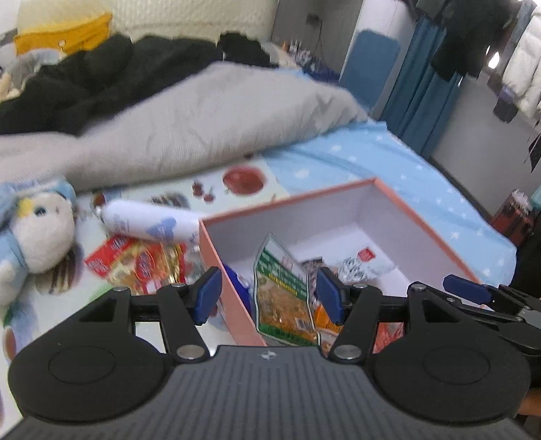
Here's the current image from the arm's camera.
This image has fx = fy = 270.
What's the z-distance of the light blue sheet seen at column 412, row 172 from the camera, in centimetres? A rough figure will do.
Approximately 77 centimetres
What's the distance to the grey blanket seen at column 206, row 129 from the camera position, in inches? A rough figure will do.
Approximately 22 inches
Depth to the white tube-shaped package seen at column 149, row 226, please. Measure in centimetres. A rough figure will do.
Approximately 39 centimetres
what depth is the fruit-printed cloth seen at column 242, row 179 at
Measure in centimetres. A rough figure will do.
Approximately 57 centimetres
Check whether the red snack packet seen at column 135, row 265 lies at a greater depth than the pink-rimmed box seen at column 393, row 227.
No
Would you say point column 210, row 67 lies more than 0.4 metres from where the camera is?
Yes
